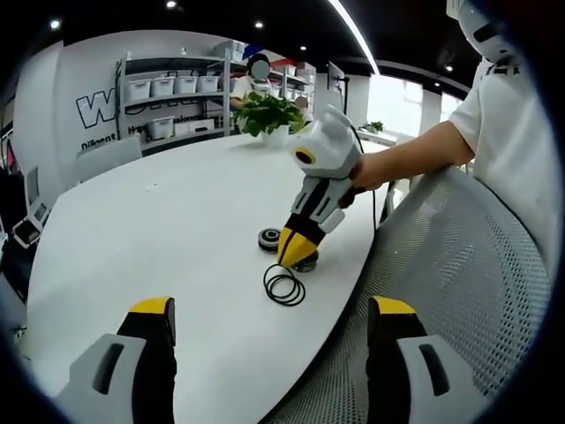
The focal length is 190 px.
Q1. Between point <194, 261> and point <258, 190>, what's the distance (centimeters)? Number only.
A1. 26.8

Q2. Compared with point <188, 261>, is point <329, 71> closer to the camera?
A2. no

Q3. Could you estimate how far point <194, 261> is from the camera (centimeters)? Number only.
A3. 25.3

Q4. Tell me how far into the scene point <321, 79> sits, measured from the camera. Use centimeters. Number only.
A4. 454.5

Q5. Give the depth of point <258, 190> relative to the camera. Use centimeters. Number only.
A5. 47.4

